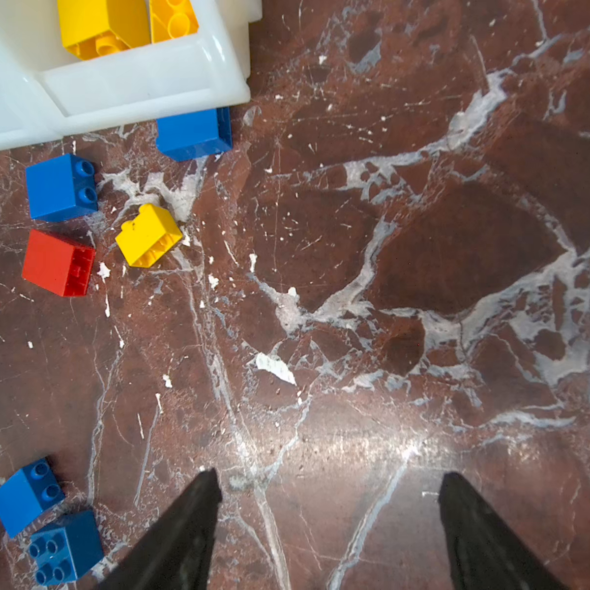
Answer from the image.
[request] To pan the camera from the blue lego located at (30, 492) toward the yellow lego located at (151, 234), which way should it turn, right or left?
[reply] right
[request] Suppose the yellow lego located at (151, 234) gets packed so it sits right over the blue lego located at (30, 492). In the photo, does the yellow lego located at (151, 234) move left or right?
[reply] left
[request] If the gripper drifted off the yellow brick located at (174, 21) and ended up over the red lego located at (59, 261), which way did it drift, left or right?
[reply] left
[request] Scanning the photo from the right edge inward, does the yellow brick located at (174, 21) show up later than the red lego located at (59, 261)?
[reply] no
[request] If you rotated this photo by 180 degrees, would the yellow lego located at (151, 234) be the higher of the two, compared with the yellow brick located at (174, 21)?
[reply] yes
